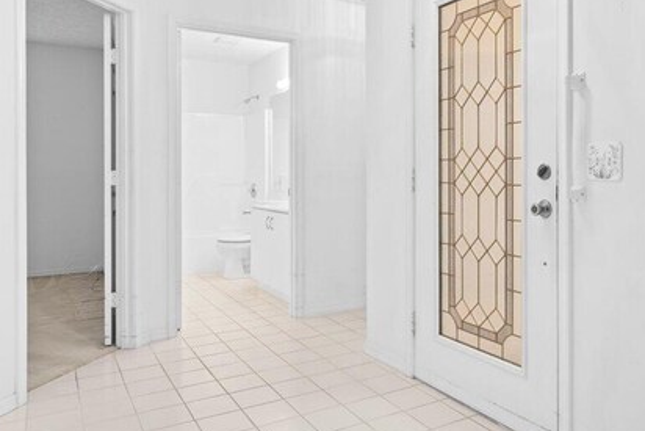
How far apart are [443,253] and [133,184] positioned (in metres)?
2.14

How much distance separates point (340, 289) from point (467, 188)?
2.13 metres

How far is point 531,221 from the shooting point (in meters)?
2.25

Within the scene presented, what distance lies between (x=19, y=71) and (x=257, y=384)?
204 cm

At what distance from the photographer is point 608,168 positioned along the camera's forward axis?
1.87 m

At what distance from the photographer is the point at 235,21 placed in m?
4.18

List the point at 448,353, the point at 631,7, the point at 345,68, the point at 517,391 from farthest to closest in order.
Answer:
the point at 345,68, the point at 448,353, the point at 517,391, the point at 631,7

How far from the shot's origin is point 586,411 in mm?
2031

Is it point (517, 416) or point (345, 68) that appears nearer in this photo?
point (517, 416)

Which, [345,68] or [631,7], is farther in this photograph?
[345,68]

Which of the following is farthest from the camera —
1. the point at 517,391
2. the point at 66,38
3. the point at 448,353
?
the point at 66,38

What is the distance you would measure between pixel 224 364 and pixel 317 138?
1.88 meters

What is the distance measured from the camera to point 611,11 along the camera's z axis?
1819 mm

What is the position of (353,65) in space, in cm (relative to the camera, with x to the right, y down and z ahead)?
(26, -128, 458)

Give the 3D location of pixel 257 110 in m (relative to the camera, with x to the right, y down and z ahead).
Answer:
(-0.75, -1.24, 6.50)

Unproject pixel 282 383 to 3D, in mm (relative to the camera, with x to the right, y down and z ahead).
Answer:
(-205, 911, 3132)

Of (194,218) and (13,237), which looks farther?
(194,218)

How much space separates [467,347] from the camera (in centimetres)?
270

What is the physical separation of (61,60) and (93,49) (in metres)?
0.35

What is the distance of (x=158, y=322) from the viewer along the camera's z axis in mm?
4012

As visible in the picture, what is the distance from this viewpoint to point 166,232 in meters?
3.99

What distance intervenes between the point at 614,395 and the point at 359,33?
140 inches

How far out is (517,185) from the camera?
2339 mm
